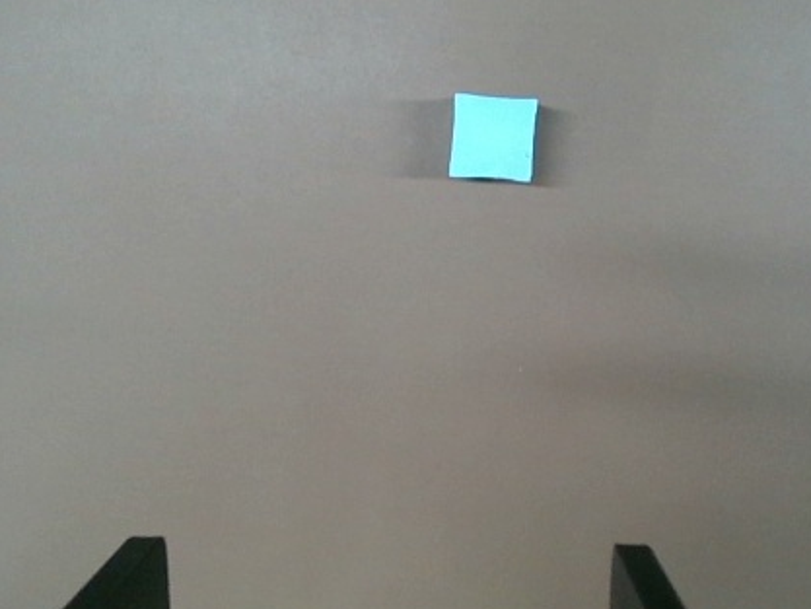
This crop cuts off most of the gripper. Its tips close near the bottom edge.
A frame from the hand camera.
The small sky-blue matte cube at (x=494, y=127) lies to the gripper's right.
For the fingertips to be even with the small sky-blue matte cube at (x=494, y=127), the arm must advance 39 centimeters.
